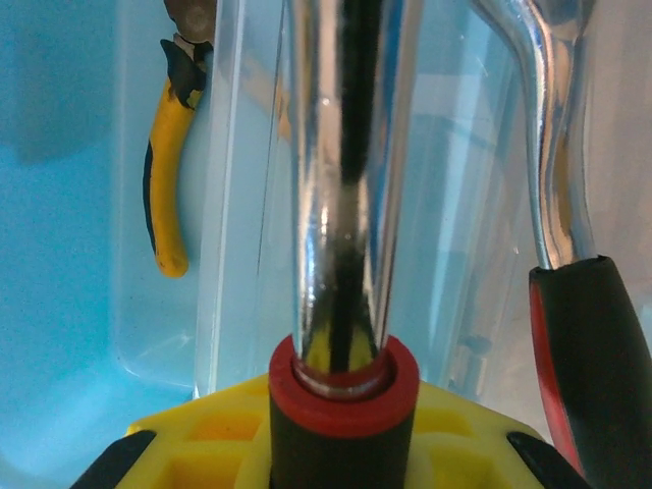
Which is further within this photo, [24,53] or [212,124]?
[212,124]

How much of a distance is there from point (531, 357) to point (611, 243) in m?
0.056

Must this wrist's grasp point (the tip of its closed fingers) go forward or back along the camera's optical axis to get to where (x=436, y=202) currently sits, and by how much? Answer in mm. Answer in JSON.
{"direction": "forward", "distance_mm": 67}

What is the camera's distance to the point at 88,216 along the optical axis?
6.55 inches

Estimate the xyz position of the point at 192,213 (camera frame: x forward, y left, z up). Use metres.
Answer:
(0.176, 0.058, 0.014)

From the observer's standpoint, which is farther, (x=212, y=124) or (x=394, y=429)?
(x=212, y=124)

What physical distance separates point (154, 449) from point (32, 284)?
0.393 feet

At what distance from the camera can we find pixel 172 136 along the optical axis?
0.532 ft

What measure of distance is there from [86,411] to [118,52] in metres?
0.153

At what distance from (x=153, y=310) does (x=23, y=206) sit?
7.2cm

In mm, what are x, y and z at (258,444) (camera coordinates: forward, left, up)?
(60, 10, -30)

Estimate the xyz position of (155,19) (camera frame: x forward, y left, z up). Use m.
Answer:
(0.163, 0.069, 0.092)

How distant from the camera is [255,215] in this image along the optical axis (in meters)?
0.173

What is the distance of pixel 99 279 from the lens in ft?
0.587

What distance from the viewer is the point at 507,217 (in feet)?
0.520

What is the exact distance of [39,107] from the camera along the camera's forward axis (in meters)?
0.136

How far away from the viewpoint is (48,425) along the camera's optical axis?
0.155 m

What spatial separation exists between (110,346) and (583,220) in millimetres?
199

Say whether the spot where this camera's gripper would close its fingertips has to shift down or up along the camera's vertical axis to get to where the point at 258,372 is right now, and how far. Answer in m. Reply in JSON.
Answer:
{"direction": "down", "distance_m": 0.026}

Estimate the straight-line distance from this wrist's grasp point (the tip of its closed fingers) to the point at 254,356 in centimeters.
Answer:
10.0

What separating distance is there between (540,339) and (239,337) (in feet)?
0.439

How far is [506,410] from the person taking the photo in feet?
0.575

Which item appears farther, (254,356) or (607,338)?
(254,356)

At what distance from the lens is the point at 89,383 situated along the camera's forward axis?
18.0 centimetres

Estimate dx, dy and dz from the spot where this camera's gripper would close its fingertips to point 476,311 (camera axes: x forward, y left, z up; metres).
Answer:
(0.073, -0.062, 0.006)

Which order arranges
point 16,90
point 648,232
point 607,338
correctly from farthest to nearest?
point 648,232 → point 16,90 → point 607,338

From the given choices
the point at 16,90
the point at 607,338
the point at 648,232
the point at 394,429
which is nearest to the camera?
the point at 394,429
